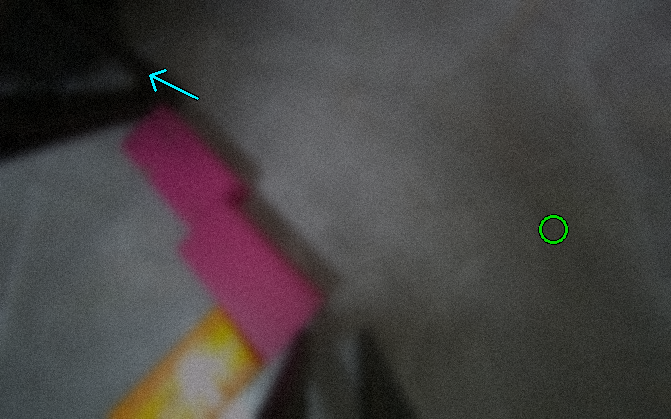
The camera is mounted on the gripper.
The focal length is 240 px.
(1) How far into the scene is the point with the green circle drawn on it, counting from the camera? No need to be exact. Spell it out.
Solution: Four inches.
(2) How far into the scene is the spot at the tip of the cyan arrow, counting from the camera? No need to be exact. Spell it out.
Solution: Four inches.
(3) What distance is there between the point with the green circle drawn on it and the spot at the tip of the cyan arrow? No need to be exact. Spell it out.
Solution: Eight inches.
